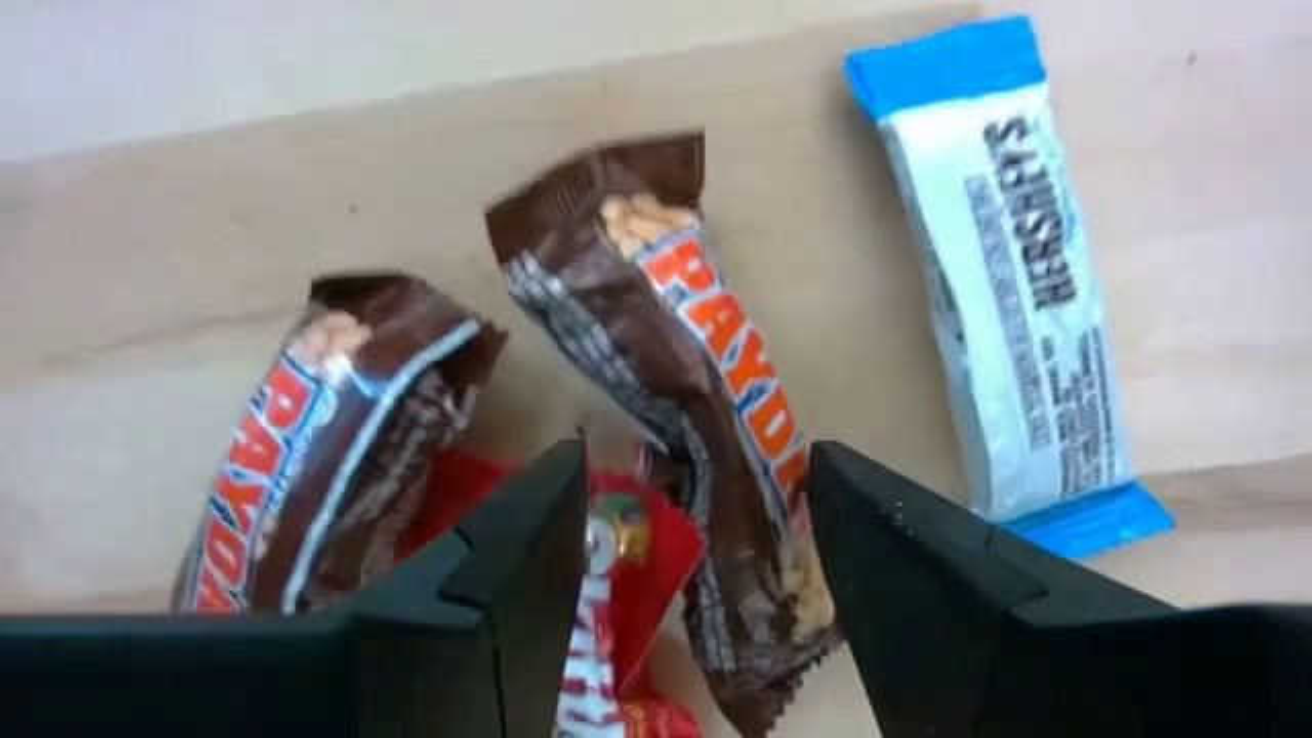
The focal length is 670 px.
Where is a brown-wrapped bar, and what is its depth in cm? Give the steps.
Pixel: (361, 402)
Edges: (242, 414), (417, 508)
Apparent size = sqrt((417 - 242)^2 + (508 - 414)^2) = 199 px
True size: about 3.0 cm
Distance = focal length * true size / apparent size = 670 * 3.0 / 199 = 10.1 cm
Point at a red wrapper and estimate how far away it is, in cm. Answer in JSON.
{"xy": [644, 540], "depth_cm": 10.5}
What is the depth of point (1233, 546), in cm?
12.1
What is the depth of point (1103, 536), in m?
0.112
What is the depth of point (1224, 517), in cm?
12.1
